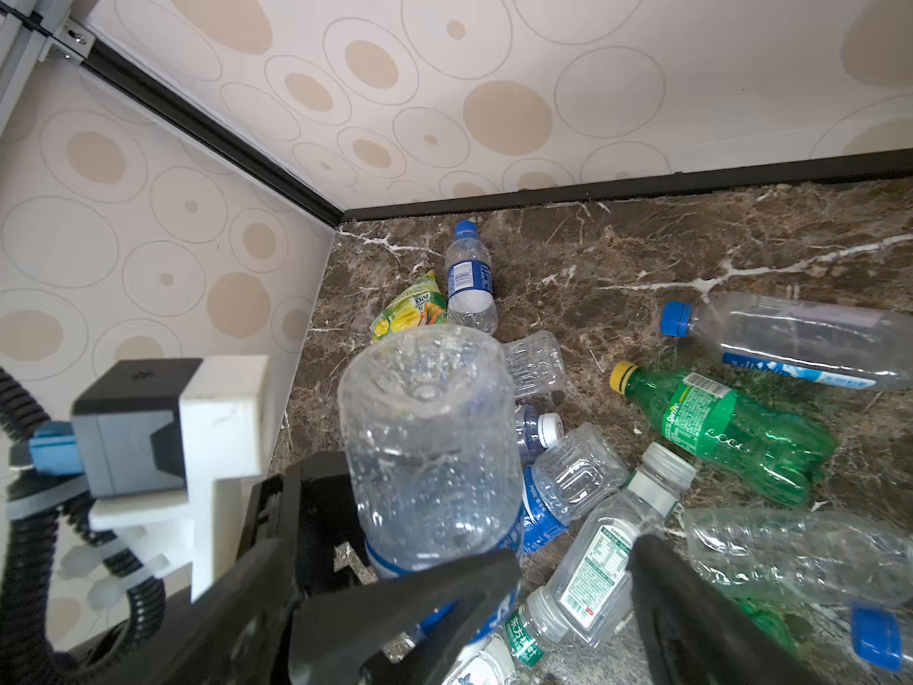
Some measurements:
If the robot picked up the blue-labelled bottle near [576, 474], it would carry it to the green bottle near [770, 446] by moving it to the right in the frame.
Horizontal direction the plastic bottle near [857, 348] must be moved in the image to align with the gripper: left.
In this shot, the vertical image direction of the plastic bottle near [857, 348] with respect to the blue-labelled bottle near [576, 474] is up.
